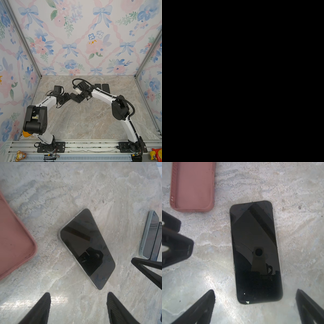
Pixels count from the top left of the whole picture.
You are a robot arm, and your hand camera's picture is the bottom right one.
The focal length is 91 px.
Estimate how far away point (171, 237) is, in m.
0.06
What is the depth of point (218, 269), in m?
0.15
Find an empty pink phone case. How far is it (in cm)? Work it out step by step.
Pixel: (193, 185)
Opposite edges: (170, 186), (214, 187)
Span in pixels = sqrt((214 - 170)^2 + (187 - 186)^2) = 44 px
True span: about 7.8 cm
Distance from the camera = focal length * true span / span in pixels = 91 * 7.8 / 44 = 16.1 cm
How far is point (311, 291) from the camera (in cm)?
14.0
